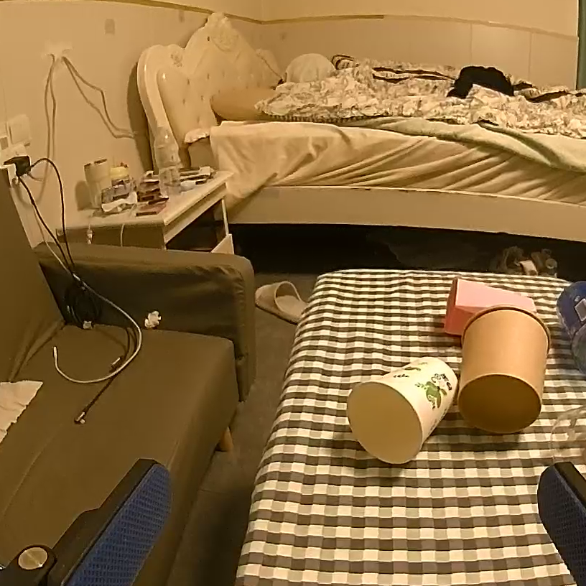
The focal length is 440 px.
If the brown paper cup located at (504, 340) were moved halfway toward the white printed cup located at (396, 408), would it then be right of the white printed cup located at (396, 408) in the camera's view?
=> yes
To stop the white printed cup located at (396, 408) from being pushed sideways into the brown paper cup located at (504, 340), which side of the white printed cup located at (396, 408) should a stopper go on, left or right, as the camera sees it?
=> right
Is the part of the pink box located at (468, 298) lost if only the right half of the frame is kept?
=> no
